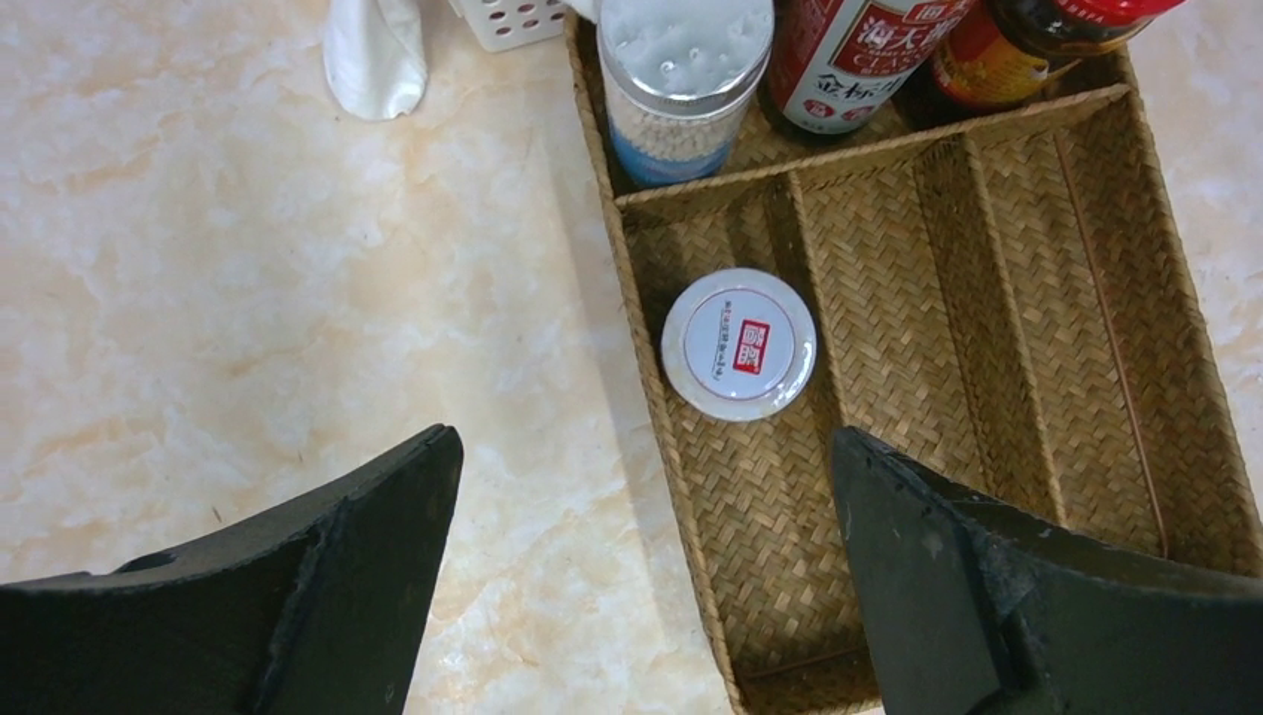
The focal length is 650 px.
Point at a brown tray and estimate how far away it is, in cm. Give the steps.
Location: (971, 242)
Edges: (642, 380), (1178, 245)
Size in pixels = √((1178 − 642)² + (380 − 245)²) = 553 px
True size ≈ 25.6 cm
Distance = focal length × true size ÷ size in pixels = 650 × 25.6 ÷ 553 = 30.1 cm
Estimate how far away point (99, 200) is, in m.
0.357
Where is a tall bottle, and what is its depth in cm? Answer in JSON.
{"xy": [852, 45], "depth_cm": 24.4}
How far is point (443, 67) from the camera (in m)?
0.358
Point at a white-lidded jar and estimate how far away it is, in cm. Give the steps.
Location: (739, 334)
Edges: (662, 344), (815, 344)
Size in pixels = 815 − 662 = 153 px
True size ≈ 6.1 cm
Distance = focal length × true size ÷ size in pixels = 650 × 6.1 ÷ 153 = 25.9 cm
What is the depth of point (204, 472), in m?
0.353
